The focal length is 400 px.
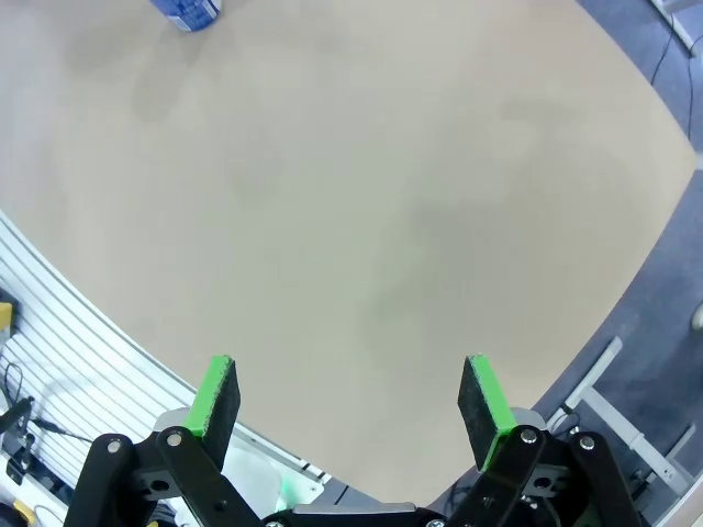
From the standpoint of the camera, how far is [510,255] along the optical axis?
0.38m

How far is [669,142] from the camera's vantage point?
35.4cm

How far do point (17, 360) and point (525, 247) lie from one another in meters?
0.84

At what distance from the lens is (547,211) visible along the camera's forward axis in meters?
0.37

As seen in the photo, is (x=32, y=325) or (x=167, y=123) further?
(x=32, y=325)

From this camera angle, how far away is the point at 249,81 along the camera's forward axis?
1.118 feet

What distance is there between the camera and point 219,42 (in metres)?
0.33

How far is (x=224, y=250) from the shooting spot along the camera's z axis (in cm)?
37.1

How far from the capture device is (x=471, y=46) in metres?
0.34

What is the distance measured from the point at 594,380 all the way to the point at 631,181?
1262 millimetres

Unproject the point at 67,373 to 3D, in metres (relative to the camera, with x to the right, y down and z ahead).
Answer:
(-0.484, 0.175, 0.540)

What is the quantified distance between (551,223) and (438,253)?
0.411 feet

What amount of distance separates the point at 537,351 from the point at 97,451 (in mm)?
419

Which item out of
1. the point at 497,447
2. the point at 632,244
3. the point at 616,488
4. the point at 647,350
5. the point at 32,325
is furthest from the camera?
the point at 647,350

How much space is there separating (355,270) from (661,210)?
37.3 centimetres

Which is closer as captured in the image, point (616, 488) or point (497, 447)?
point (616, 488)

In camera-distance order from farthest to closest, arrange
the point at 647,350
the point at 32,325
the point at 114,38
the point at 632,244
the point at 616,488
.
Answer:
the point at 647,350
the point at 32,325
the point at 632,244
the point at 114,38
the point at 616,488

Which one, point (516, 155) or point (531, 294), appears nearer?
point (516, 155)

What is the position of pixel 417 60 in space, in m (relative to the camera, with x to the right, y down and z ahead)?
(0.062, -0.199, 0.339)

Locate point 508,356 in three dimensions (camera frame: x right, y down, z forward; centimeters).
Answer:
(16.7, 9.2, 39.8)

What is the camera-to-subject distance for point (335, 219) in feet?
1.20

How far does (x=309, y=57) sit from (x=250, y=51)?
0.190 ft

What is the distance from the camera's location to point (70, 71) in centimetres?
33.1
